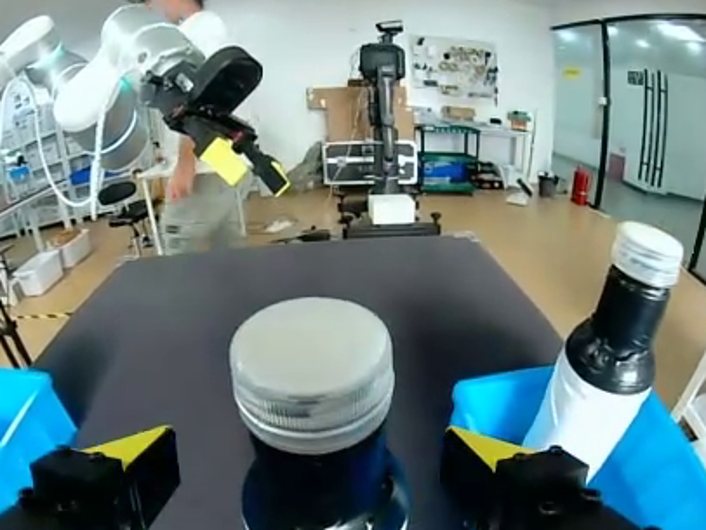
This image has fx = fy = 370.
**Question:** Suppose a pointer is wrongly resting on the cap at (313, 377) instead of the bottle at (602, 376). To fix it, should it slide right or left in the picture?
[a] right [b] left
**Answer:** [a]

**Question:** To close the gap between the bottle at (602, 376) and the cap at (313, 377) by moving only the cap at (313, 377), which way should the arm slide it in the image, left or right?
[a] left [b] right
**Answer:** [b]

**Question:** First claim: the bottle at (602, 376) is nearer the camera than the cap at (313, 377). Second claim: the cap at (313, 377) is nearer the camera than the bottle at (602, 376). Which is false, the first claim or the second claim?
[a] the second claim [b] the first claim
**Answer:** [b]

